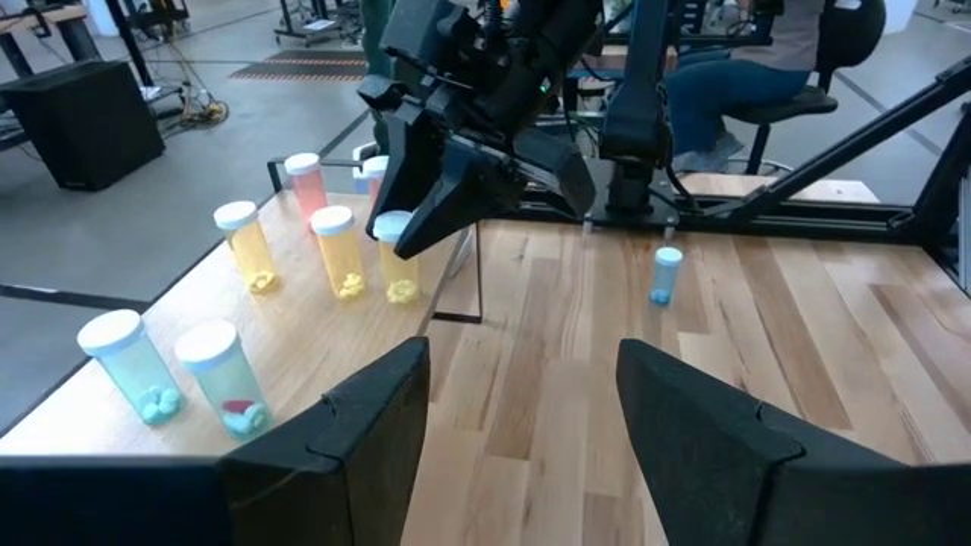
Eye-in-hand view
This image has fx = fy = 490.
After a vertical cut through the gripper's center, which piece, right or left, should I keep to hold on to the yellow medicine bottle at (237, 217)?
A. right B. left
B.
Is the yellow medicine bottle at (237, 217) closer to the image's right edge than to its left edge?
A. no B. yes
A.
